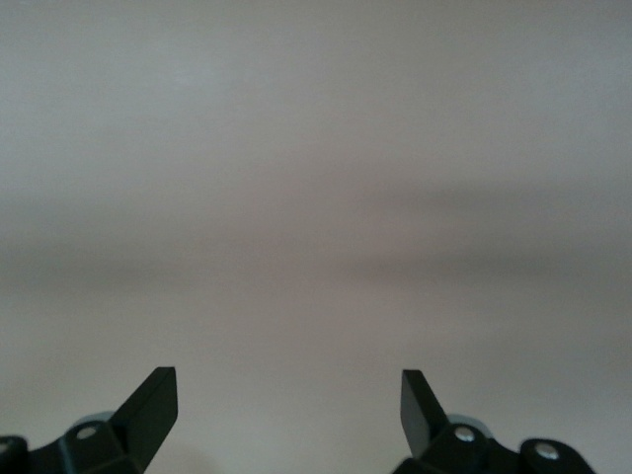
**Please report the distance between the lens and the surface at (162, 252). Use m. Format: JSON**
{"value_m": 0.519}

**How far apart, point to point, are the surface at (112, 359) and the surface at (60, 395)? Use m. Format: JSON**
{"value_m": 0.117}

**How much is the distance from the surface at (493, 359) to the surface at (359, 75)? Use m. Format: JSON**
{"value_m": 0.421}

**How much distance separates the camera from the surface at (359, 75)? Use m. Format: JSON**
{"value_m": 0.443}

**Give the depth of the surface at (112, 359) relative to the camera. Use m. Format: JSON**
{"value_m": 0.572}

